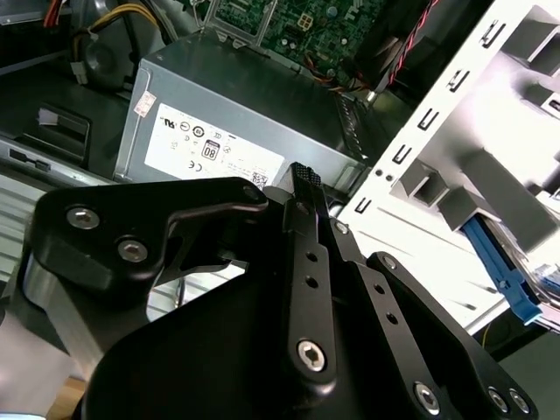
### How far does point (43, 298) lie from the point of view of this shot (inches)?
2.9 in

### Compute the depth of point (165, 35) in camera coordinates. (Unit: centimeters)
28.4 cm

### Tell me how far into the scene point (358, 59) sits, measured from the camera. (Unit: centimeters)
24.3 cm

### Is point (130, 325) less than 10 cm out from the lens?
yes

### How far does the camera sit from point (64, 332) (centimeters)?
7.0 cm

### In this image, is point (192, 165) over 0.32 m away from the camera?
no

